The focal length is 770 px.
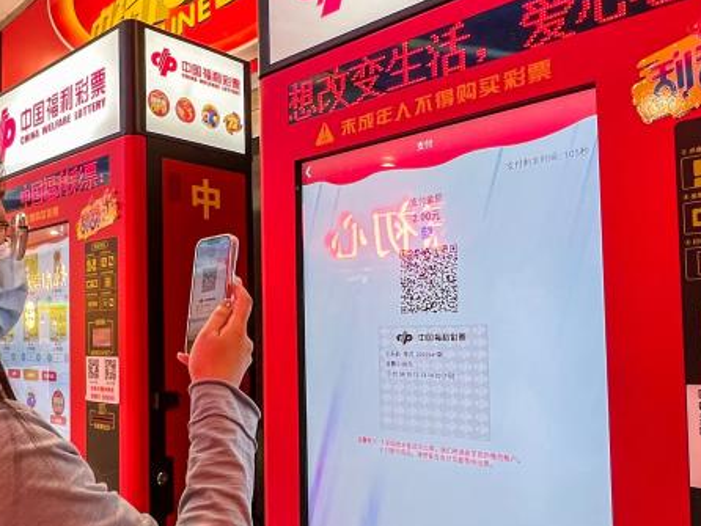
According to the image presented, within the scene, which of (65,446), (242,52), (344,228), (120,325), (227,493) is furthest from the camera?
(242,52)

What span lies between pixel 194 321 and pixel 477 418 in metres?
0.57

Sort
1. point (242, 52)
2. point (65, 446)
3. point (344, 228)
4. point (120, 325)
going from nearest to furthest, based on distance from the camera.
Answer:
1. point (65, 446)
2. point (344, 228)
3. point (120, 325)
4. point (242, 52)

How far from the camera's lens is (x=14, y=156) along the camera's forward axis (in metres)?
2.50

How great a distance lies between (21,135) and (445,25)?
1816 millimetres

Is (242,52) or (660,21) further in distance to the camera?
(242,52)

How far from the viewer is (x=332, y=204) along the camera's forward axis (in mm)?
1303

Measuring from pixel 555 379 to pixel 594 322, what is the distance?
0.09 meters

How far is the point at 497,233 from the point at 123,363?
128 cm

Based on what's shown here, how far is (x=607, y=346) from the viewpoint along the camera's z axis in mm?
931

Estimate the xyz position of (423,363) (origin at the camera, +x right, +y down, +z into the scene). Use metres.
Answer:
(0.11, 0.15, 1.16)

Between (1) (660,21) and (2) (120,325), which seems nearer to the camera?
(1) (660,21)

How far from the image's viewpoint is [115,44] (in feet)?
6.93

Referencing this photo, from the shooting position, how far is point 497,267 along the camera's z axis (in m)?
1.08

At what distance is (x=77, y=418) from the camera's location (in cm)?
217

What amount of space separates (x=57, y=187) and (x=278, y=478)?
1.35m

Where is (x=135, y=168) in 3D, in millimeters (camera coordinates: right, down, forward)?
(-576, -252, 2062)

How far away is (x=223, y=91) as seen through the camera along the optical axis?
241cm

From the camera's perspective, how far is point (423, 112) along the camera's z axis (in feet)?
3.80

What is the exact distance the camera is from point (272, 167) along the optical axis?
1.39 metres

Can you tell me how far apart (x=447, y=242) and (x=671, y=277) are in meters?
0.36

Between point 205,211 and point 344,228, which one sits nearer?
point 344,228

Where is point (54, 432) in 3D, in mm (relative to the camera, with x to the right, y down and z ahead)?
(-331, 190, 856)
